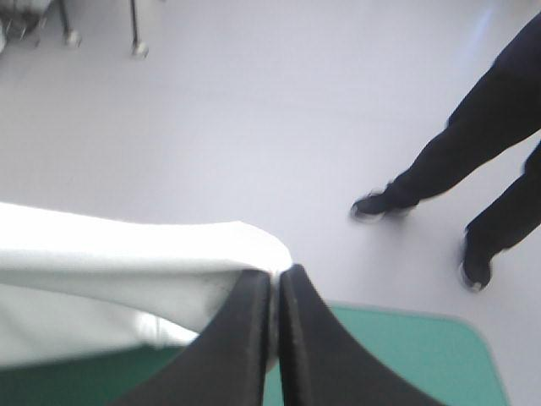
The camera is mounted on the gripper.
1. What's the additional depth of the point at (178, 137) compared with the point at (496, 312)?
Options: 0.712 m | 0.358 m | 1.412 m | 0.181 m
0.358 m
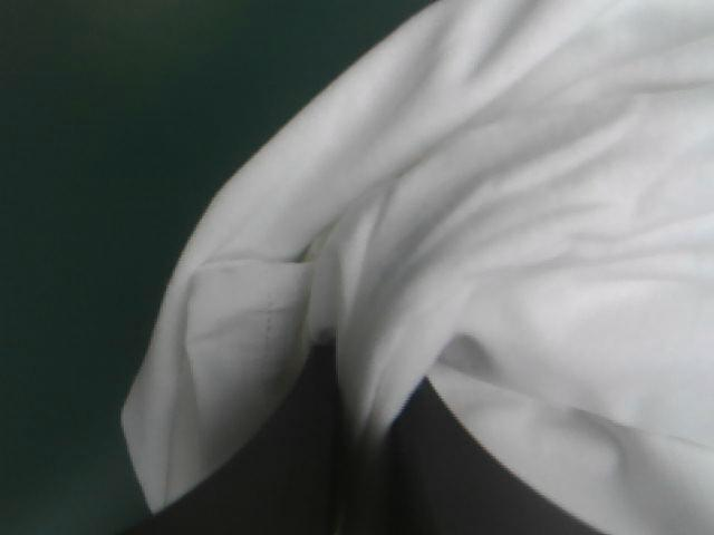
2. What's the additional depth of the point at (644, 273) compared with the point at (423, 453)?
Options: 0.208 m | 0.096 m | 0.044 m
0.044 m
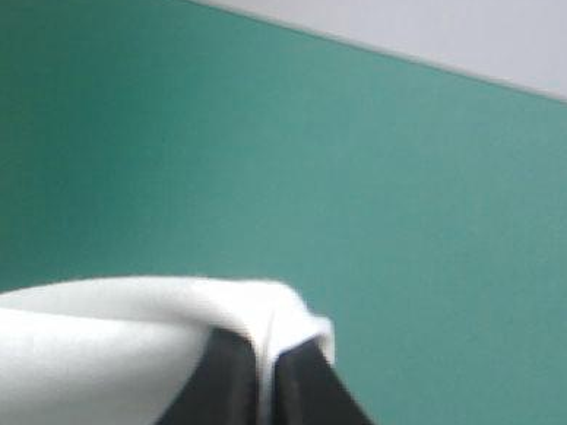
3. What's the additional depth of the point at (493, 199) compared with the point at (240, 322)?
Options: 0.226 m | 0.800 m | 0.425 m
0.425 m
